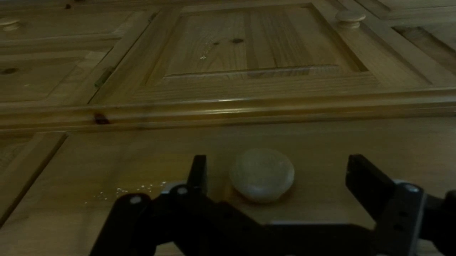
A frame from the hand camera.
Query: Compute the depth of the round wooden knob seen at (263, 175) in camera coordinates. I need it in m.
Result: 0.176 meters.
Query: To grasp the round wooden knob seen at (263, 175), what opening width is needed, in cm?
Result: 4.2 centimeters.
